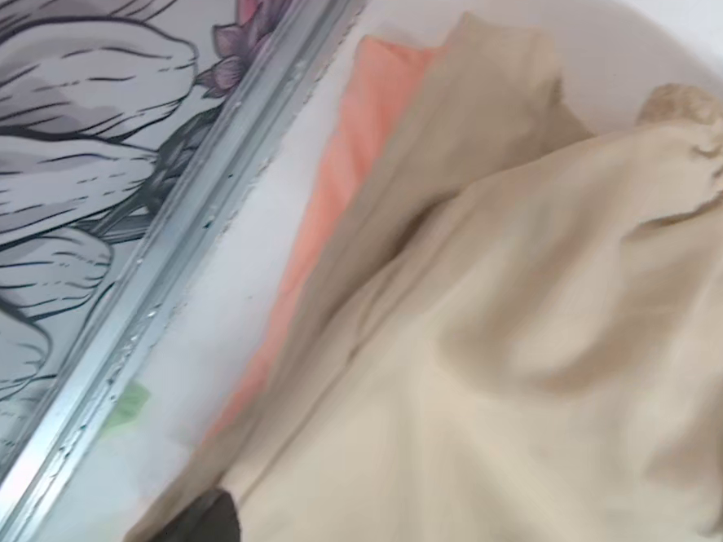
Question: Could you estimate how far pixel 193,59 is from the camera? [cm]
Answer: 25.4 cm

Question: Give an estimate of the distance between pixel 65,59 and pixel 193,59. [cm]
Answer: 6.5 cm

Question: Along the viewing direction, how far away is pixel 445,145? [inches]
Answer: 6.9 in

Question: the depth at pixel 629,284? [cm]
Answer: 15.8 cm

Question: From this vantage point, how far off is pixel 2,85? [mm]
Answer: 183 mm

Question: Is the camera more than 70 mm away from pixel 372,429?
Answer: Yes

